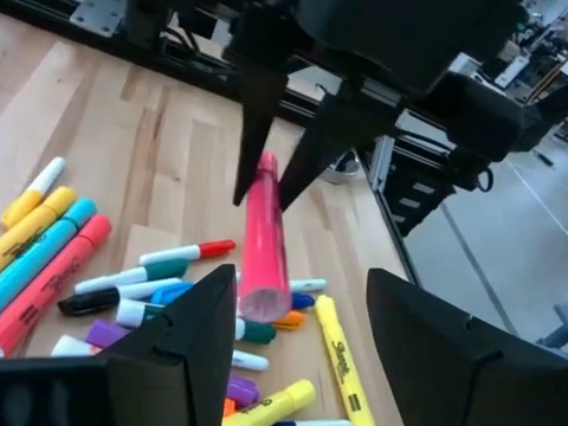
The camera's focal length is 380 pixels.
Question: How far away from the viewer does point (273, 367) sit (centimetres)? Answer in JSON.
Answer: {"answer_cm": 29.7}

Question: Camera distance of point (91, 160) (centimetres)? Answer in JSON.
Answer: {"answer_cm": 35.3}

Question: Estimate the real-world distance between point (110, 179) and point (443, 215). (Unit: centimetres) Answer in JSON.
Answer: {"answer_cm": 251.0}

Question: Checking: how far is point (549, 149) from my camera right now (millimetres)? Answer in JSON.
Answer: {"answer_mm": 5455}

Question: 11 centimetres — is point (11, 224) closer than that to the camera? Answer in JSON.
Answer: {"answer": false}

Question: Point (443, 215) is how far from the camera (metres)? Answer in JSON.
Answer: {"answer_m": 2.550}

